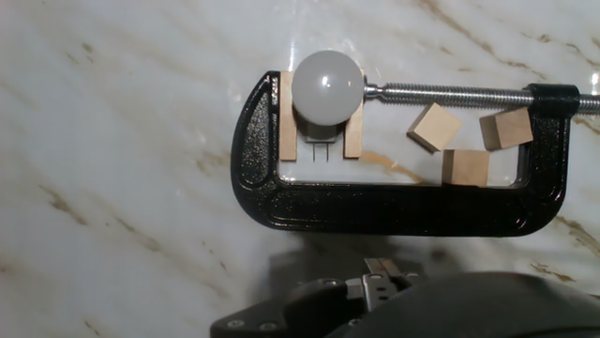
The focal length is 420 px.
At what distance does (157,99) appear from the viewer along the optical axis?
384 millimetres

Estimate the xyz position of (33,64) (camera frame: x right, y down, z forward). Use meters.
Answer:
(-0.244, -0.095, 0.381)

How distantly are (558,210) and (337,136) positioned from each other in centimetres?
20.6

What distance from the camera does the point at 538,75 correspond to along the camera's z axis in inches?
15.11

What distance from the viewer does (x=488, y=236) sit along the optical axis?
37.9 cm

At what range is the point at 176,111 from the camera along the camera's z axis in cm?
38.5

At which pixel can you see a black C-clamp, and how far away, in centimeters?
(394, 207), 37.7 centimeters

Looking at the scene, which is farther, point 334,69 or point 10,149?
point 10,149

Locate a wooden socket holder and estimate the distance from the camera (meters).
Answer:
[285,118], 0.361 meters

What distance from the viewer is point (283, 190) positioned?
0.38 m

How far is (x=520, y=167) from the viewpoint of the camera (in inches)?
15.09

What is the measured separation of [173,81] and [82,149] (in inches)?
4.09

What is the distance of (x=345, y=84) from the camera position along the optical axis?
0.906 feet

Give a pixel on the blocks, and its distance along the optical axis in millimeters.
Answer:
(466,168), 360 millimeters

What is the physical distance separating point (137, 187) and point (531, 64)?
1.226 ft

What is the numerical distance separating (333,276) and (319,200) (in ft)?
0.25

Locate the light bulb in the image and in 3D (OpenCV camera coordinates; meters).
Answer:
(327,86), at (0.014, -0.055, 0.275)

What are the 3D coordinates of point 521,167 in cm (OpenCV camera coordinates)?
(19.3, -0.3, 38.2)

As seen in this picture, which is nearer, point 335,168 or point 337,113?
point 337,113

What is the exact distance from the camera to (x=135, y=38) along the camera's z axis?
38.0cm

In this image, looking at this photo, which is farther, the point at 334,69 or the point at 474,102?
the point at 474,102
